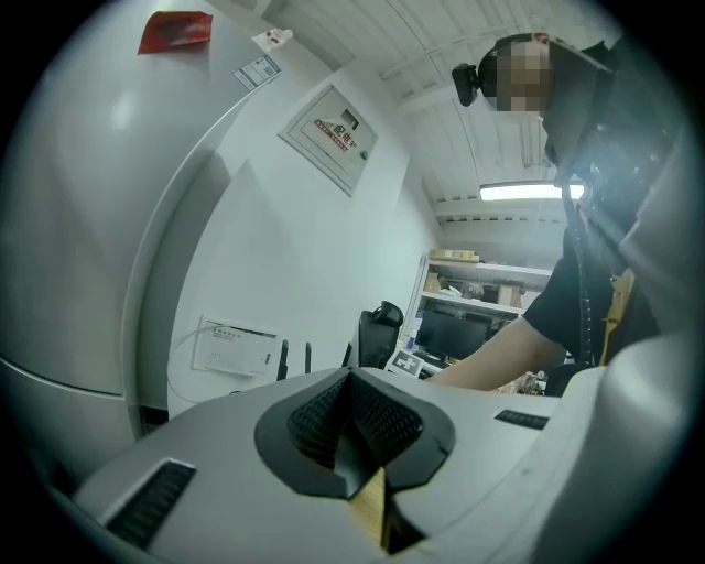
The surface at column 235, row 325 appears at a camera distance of 55 cm.
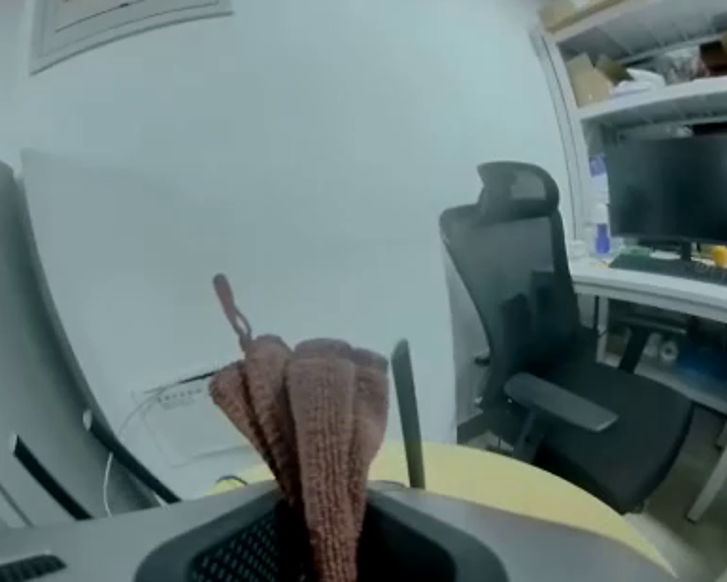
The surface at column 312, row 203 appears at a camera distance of 59 cm.
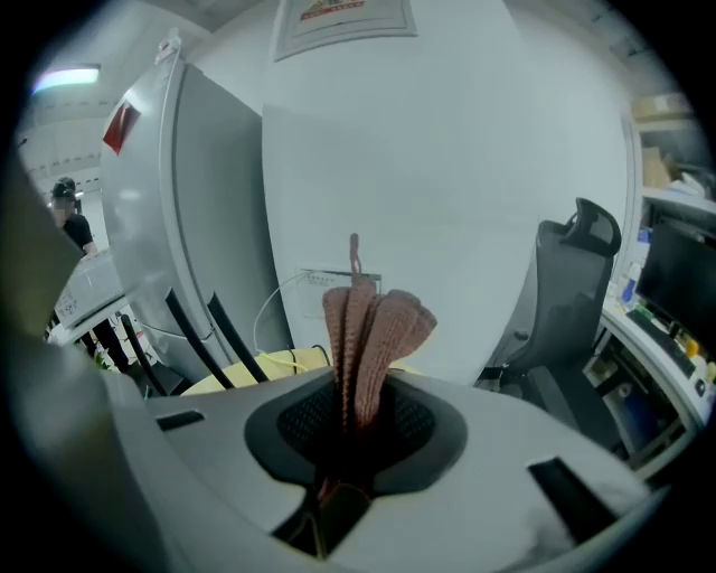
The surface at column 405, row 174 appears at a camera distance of 40 cm.
